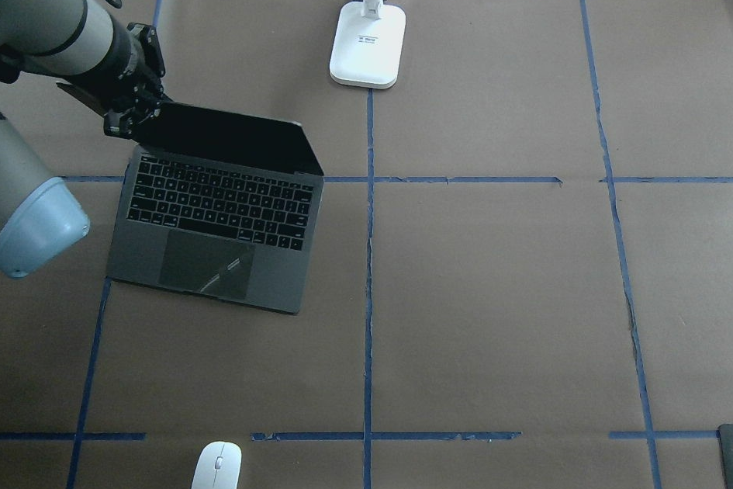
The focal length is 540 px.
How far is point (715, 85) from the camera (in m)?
0.974
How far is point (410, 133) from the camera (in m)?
0.933
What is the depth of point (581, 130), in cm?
93.7
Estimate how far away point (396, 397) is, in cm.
77.4
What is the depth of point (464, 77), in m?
0.976
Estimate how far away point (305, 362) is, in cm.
79.3
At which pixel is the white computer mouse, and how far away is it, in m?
(215, 486), 0.706 m
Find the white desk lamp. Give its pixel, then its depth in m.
(368, 43), 0.966 m
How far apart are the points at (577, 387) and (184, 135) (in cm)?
70.7
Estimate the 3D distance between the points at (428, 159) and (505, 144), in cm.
13.7
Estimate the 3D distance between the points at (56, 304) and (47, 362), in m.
0.086
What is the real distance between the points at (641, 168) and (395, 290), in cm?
46.4
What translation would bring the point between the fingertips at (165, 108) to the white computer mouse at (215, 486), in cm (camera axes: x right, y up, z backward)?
4.8, -48.1, -4.2
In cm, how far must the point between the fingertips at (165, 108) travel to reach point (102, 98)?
13.6
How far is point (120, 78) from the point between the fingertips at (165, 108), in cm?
15.7
